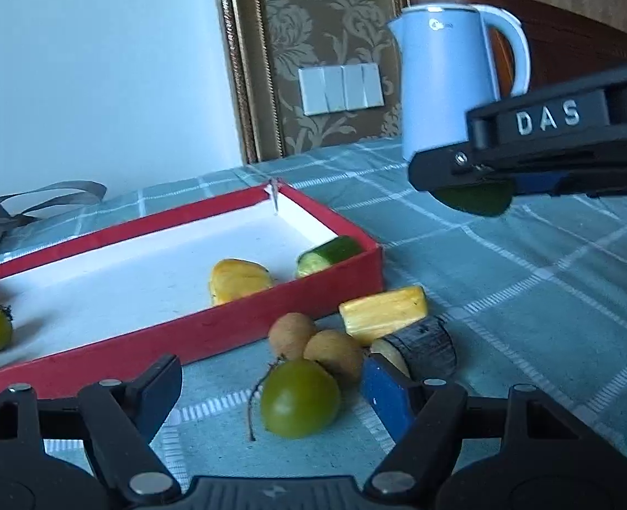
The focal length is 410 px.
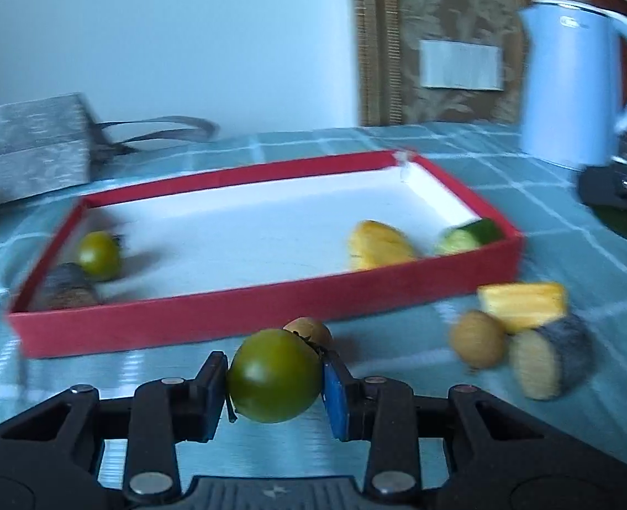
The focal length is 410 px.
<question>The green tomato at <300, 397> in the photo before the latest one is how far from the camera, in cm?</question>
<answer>16.2</answer>
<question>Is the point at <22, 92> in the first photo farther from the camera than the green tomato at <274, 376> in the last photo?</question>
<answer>Yes.</answer>
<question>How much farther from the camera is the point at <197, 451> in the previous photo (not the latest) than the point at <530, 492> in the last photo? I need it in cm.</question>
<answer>11.6</answer>
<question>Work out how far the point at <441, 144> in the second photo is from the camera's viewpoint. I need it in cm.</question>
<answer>55.1</answer>
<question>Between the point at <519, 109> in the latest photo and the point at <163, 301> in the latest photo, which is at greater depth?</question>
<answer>point at <519, 109> in the latest photo</answer>
